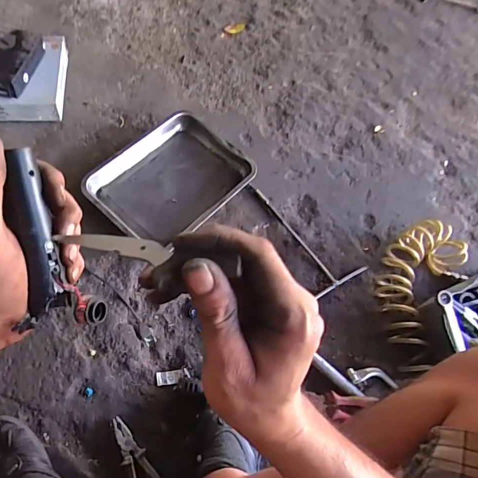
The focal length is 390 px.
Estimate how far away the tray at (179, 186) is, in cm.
92.0
